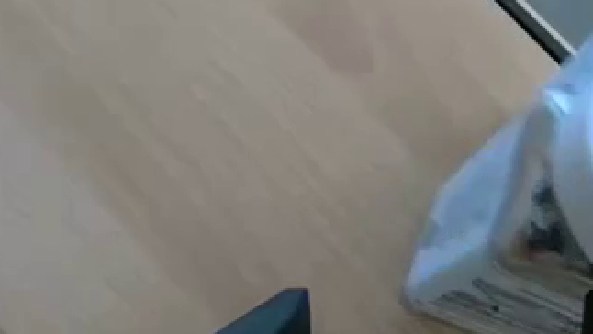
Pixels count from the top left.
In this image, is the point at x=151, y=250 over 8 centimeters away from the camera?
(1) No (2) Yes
2
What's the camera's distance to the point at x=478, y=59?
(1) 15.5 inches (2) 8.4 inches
2
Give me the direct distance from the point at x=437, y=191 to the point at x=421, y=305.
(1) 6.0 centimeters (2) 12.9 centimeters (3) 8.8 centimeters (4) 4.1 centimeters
4
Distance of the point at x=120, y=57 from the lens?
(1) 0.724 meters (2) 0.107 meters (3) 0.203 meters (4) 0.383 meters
3
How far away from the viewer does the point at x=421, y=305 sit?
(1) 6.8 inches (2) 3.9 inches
1
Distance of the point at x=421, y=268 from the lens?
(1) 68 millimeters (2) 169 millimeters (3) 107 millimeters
2
